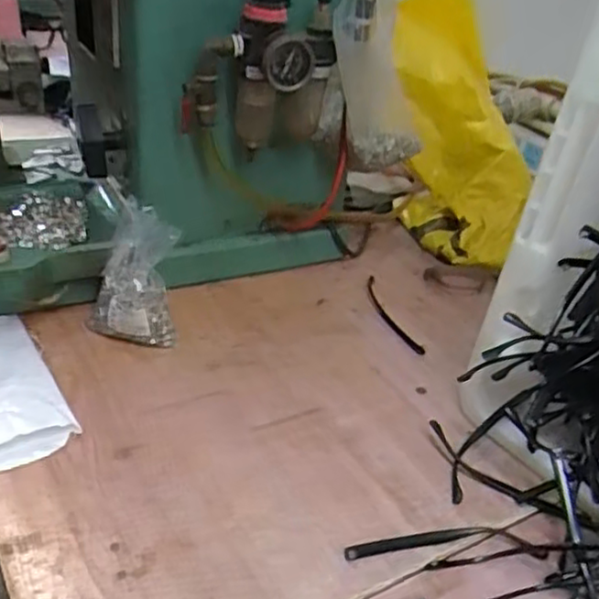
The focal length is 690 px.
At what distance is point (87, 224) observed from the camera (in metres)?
0.69

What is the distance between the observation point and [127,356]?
23.98 inches

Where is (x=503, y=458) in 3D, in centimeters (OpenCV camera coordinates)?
(16.2, 12.6, 54.3)

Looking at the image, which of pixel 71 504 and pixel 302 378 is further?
pixel 302 378

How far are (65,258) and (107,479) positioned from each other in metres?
0.21

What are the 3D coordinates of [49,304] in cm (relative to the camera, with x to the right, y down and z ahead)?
(-22.8, 0.5, 63.6)

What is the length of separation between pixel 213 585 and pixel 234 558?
24mm

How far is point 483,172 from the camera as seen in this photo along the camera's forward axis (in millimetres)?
817

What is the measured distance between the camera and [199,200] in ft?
2.19

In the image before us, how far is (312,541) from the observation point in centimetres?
45.6

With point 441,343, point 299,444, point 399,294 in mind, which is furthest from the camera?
point 399,294

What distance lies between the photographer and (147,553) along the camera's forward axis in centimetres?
43.5

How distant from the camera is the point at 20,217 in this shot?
66.7cm

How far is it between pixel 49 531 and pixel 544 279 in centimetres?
38.1

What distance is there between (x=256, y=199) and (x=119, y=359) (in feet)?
0.69

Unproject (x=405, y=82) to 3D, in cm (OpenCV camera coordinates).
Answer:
(12.4, -25.4, 82.3)

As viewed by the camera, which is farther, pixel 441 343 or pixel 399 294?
pixel 399 294

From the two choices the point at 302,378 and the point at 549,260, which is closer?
the point at 549,260

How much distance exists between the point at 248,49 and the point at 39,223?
25.8 centimetres

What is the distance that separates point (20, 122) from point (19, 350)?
1.768 ft

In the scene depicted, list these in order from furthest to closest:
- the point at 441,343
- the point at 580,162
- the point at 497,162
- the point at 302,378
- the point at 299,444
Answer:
the point at 497,162
the point at 441,343
the point at 302,378
the point at 299,444
the point at 580,162

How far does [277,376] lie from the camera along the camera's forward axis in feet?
1.96

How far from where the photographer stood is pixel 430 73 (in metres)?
0.83
